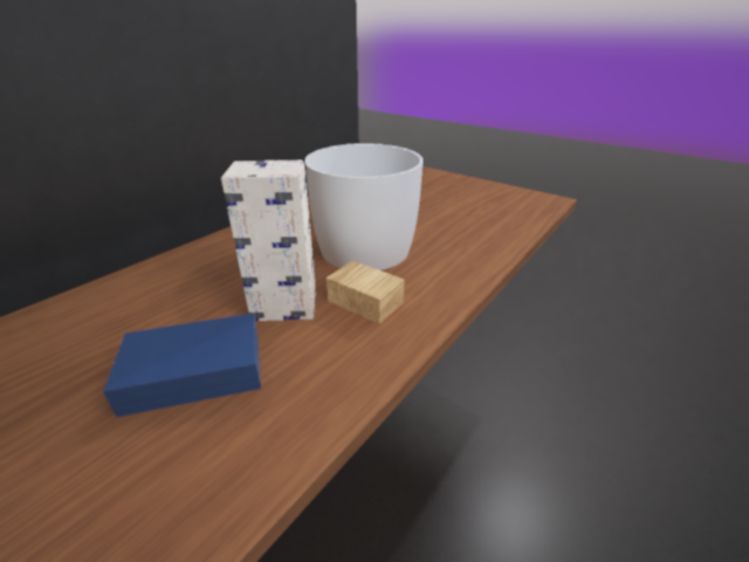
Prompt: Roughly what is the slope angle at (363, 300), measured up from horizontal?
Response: 89°

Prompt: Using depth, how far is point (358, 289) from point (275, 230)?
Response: 156 millimeters

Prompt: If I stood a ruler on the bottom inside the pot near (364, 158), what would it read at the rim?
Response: 181 millimeters

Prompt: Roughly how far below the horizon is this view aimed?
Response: 33°

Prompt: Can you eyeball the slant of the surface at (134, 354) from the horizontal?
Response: 0°

